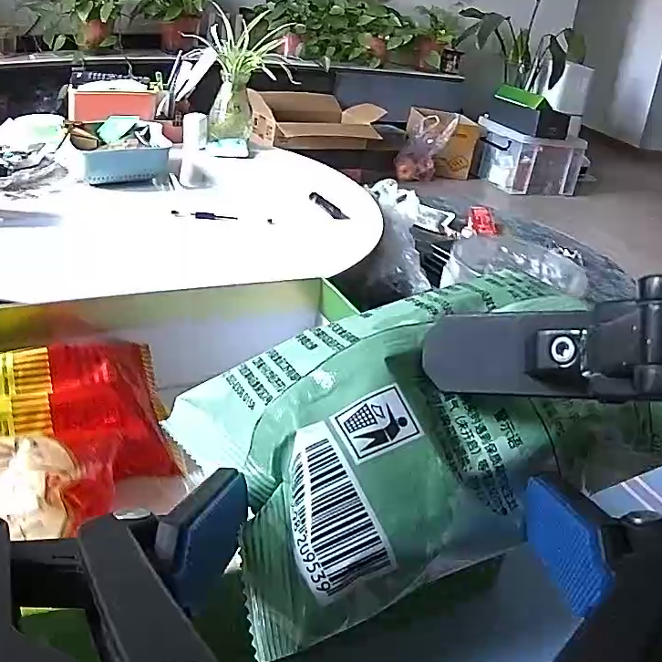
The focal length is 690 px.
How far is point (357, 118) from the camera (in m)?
2.49
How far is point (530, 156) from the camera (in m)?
2.73
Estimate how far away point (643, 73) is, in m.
4.01
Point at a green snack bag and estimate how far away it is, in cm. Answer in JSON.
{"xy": [384, 484], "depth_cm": 14.1}
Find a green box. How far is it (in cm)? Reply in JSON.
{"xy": [201, 332], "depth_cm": 39.1}
